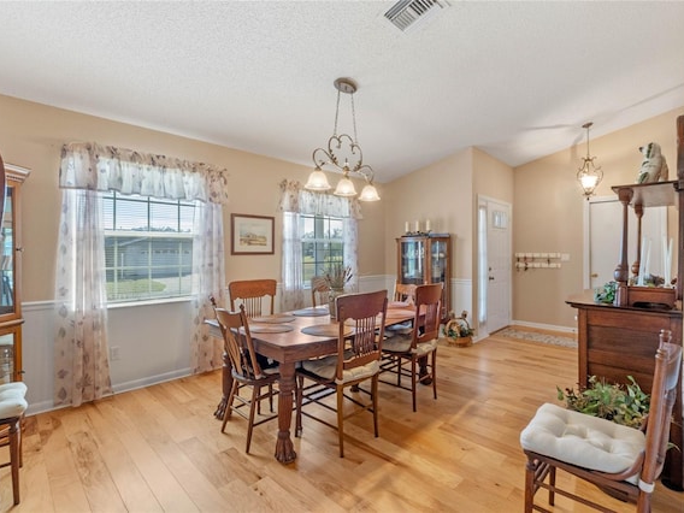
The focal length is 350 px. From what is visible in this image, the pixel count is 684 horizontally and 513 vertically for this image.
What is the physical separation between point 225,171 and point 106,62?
1.54 metres

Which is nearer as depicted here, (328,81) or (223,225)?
(328,81)

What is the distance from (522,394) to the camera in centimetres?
321

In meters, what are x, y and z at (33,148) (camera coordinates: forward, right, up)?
(2.85, -2.50, 0.87)

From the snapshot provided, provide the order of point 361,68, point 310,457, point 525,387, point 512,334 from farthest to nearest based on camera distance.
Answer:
point 512,334, point 525,387, point 361,68, point 310,457

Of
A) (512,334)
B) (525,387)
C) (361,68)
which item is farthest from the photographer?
(512,334)

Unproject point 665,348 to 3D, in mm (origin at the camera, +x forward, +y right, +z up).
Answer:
(1314, 1215, -346)

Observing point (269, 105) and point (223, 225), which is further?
point (223, 225)

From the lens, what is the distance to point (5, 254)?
2459 mm

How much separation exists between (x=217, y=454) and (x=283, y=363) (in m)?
0.80

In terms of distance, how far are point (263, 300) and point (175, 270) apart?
1.04 m

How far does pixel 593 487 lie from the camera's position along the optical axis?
78.6 inches

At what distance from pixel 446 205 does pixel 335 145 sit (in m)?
1.99

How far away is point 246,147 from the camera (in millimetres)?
4113

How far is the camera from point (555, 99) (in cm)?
360

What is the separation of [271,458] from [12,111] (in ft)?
10.7

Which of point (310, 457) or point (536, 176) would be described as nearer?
point (310, 457)

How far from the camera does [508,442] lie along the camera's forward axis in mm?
2428

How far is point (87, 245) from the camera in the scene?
3.04 meters

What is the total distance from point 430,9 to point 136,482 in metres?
3.36

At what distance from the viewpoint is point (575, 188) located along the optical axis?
544cm

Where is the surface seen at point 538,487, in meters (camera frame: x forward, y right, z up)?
(1.58, 0.89, -1.04)

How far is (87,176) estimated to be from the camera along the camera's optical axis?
301cm
